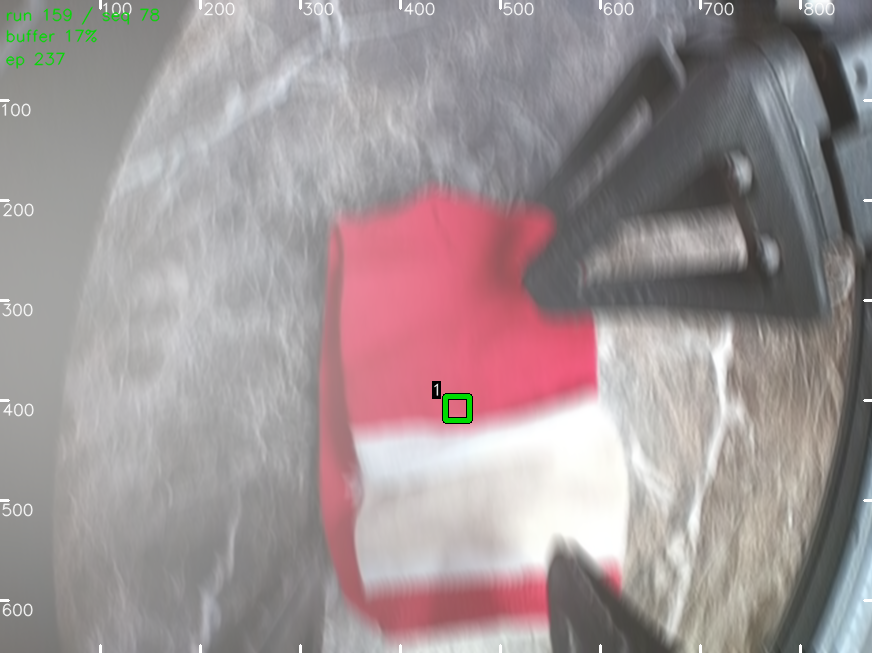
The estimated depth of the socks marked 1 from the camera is 0.125 meters.
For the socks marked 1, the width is 0.080 meters.
